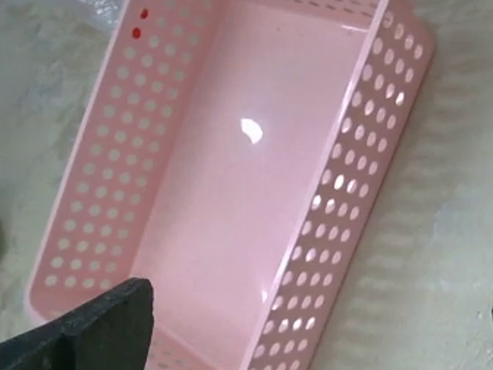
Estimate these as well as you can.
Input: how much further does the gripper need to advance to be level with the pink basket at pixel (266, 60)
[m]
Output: Roughly 0.291 m.
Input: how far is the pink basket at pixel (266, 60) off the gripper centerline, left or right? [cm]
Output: It comes to 4.4 cm left.
